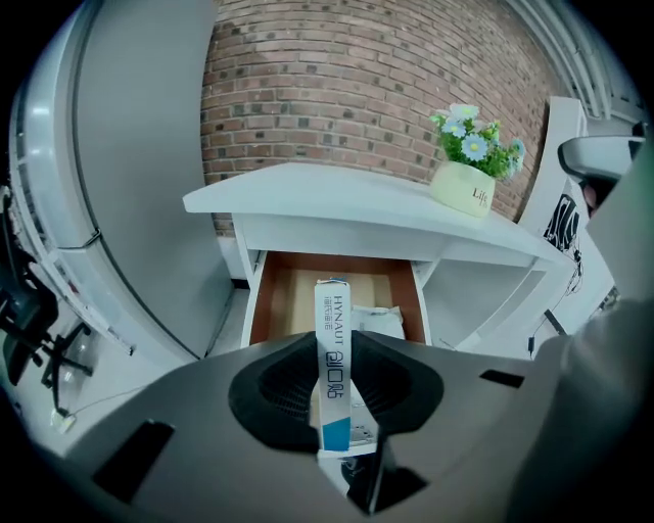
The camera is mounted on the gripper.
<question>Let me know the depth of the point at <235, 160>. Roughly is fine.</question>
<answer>Approx. 54 centimetres</answer>
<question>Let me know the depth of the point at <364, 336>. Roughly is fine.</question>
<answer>Approx. 9 centimetres</answer>
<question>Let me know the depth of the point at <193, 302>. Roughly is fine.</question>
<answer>Approx. 52 centimetres</answer>
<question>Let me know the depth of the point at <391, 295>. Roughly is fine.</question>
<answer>Approx. 37 centimetres</answer>
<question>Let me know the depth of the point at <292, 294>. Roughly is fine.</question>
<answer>Approx. 35 centimetres</answer>
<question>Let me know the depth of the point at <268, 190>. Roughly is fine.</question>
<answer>Approx. 15 centimetres</answer>
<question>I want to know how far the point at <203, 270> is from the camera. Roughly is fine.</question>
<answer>Approx. 60 centimetres</answer>
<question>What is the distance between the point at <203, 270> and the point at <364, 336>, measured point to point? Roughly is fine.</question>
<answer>Approx. 79 centimetres</answer>
